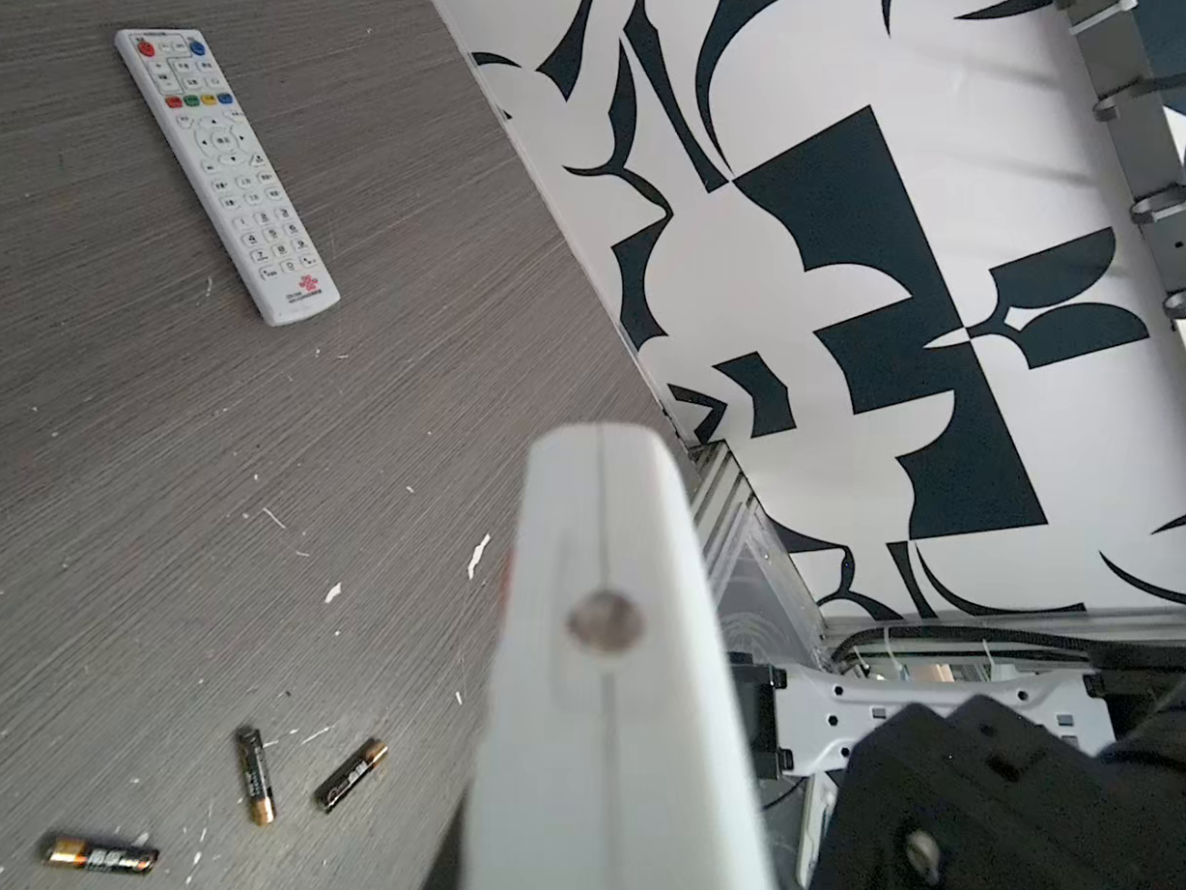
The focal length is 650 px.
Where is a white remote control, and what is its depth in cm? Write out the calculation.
Position in the image: (184, 87)
Edges: (193, 186), (262, 148)
Size in pixels = √((262 − 193)² + (186 − 148)²) = 79 px
Physical size ≈ 4.8 cm
Depth = focal length × physical size / size in pixels = 650 × 4.8 / 79 = 39.5 cm
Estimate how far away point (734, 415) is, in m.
0.76
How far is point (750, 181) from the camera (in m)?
0.62
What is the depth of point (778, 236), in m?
0.63
